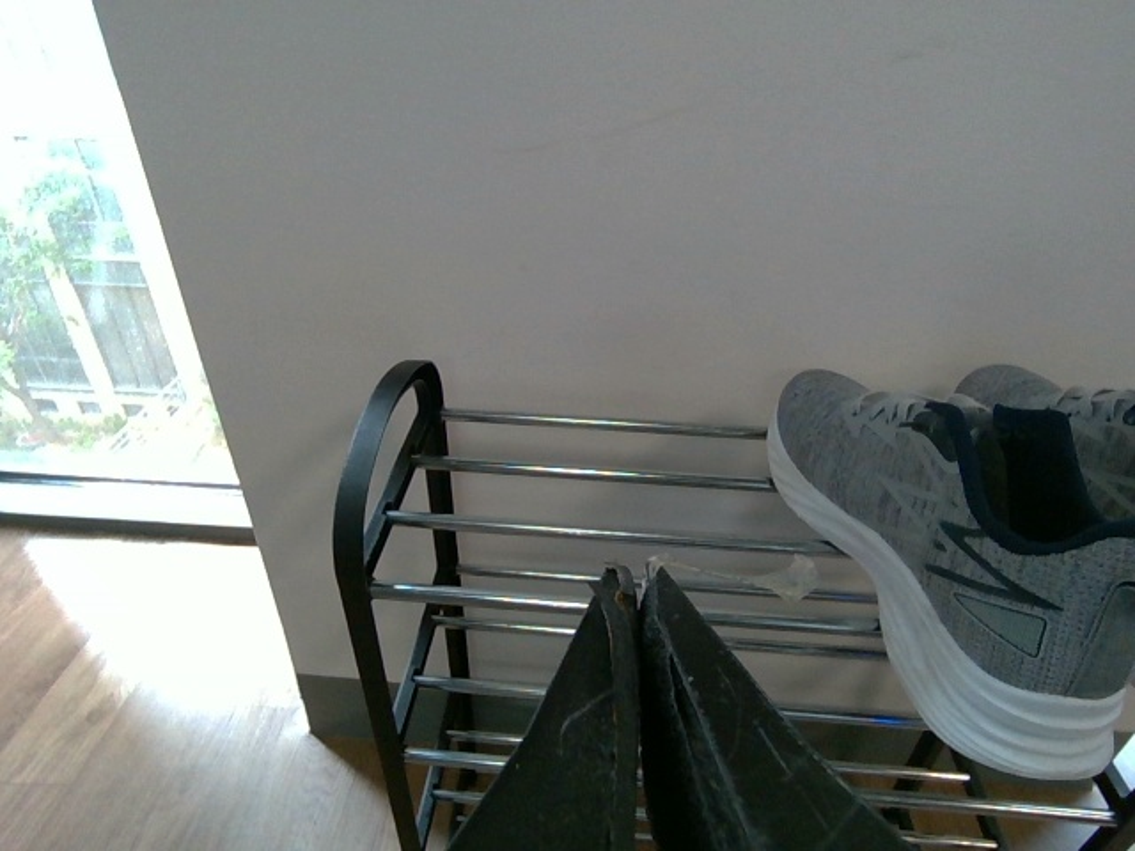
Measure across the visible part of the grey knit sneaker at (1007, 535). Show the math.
Actual size ≈ 9.8 cm
Edge pixels: (880, 616), (1083, 487)
Size in pixels = √((1083 - 880)² + (616 - 487)²) = 241 px
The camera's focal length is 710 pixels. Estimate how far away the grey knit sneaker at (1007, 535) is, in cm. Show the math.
Depth = focal length · actual size / size in pixels = 710 · 9.8 / 241 = 28.9 cm
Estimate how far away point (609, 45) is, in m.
0.40
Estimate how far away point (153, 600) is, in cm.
106.7
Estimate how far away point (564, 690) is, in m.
0.07
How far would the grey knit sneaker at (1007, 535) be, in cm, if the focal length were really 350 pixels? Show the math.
Depth = focal length · actual size / size in pixels = 350 · 9.8 / 241 = 14.2 cm
